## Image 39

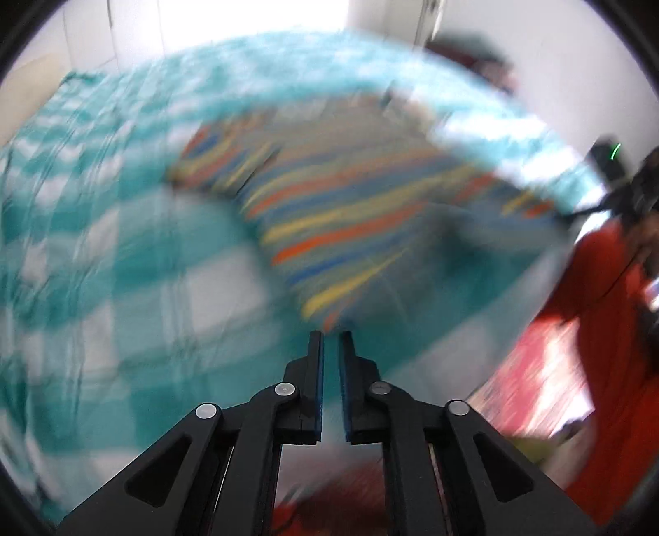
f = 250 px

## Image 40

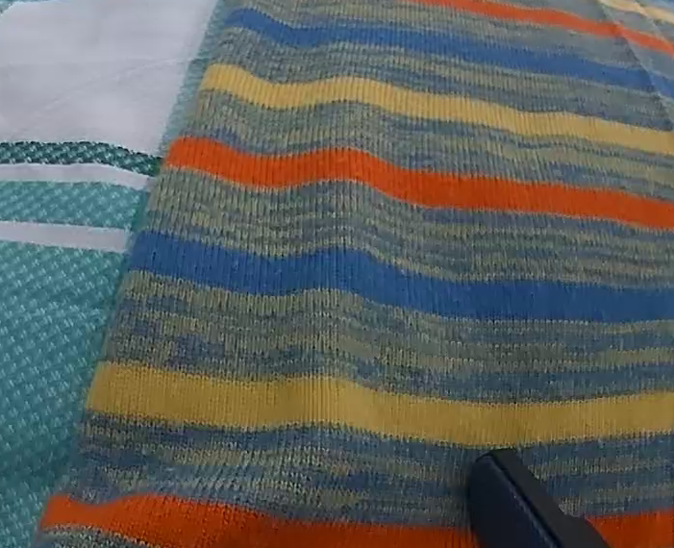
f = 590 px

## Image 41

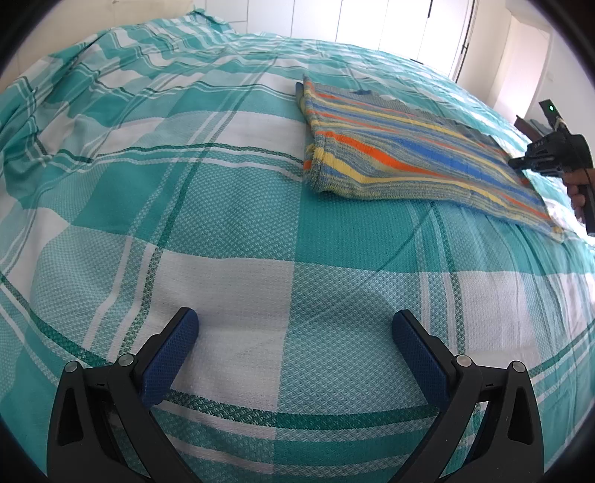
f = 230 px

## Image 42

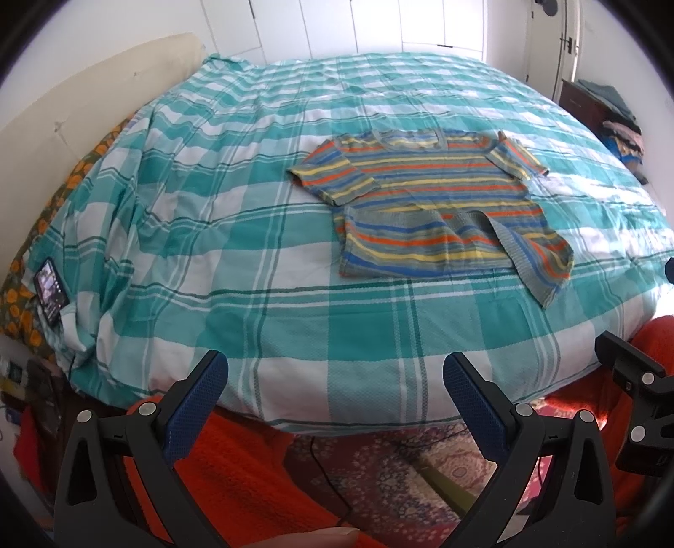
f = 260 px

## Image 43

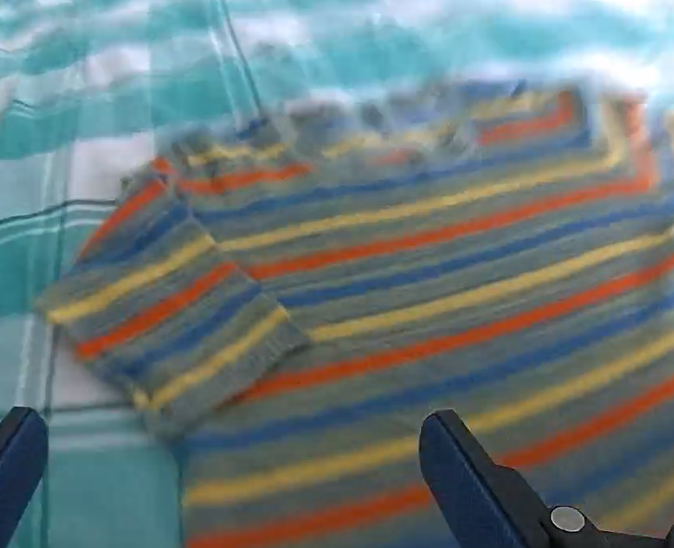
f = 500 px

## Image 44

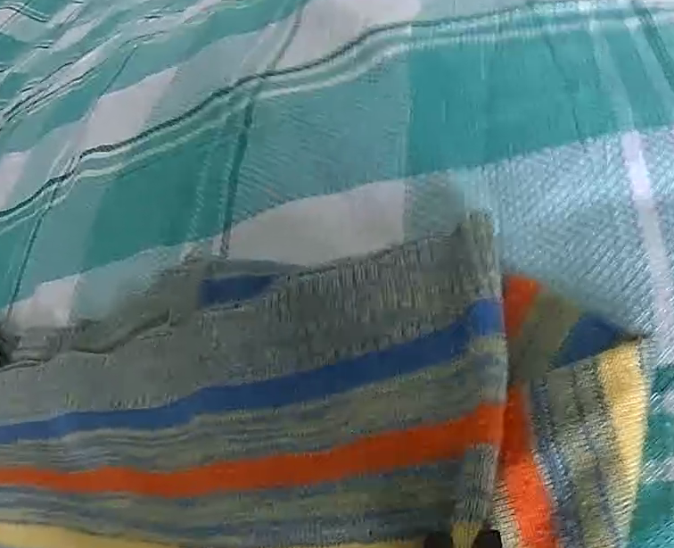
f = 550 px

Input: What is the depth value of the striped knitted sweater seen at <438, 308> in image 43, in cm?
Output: 29.6 centimetres or so.
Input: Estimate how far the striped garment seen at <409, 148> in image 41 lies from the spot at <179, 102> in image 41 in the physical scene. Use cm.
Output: Roughly 27.2 centimetres.
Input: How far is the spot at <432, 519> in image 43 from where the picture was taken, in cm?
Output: 22.0 centimetres or so.
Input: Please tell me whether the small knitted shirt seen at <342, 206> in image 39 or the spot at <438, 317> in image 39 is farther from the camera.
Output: I'd go with the small knitted shirt seen at <342, 206> in image 39.
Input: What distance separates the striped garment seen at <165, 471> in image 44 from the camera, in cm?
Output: 15.8 centimetres, roughly.
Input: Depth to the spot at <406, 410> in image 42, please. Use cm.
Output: Roughly 22.8 centimetres.
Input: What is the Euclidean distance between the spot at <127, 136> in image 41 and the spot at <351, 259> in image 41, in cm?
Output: roughly 25.9 centimetres
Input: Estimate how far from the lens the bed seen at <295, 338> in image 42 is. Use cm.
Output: About 28.1 centimetres from the camera.
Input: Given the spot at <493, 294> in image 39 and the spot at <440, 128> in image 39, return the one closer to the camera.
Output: The closer one is the spot at <493, 294> in image 39.
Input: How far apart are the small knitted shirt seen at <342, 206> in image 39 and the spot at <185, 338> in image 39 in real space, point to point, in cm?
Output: Best guess: 21.6 centimetres.
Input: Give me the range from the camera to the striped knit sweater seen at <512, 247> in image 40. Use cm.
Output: Depth: 12.7 centimetres.
